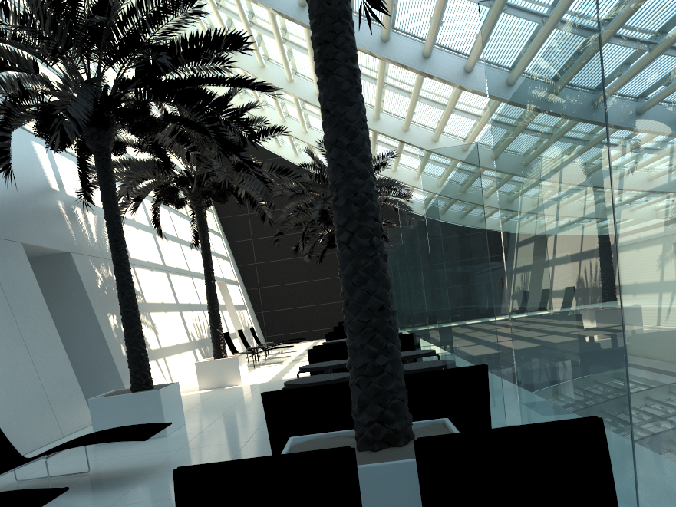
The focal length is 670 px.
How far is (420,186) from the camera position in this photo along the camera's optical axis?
2766 cm

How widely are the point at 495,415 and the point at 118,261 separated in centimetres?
592

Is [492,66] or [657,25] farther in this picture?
[492,66]

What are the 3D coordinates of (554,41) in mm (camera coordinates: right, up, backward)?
(948, 909, -3187)

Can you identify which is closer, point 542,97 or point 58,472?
point 542,97

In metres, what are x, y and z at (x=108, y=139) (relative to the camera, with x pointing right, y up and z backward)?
(-3.15, 1.53, -9.65)

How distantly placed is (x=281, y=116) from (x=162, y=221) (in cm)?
739

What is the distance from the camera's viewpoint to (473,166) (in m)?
6.02

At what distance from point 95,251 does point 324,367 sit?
29.4 ft

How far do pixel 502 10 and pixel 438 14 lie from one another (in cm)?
1084

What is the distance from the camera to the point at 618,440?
304 centimetres

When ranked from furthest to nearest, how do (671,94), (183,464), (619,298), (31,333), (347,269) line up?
(31,333)
(183,464)
(347,269)
(619,298)
(671,94)

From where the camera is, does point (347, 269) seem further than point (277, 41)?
No

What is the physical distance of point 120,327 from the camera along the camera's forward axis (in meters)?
14.4

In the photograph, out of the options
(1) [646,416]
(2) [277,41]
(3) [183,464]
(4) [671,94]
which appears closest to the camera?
(4) [671,94]

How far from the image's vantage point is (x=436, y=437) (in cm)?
245

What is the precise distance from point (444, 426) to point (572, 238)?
1.43m

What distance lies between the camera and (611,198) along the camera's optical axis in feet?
10.3

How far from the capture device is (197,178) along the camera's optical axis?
50.6 feet

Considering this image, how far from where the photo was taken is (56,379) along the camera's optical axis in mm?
10549

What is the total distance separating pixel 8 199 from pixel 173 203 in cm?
398

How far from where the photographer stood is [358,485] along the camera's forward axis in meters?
2.40

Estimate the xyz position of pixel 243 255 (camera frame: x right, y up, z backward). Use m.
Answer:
(-4.76, -0.15, -34.30)
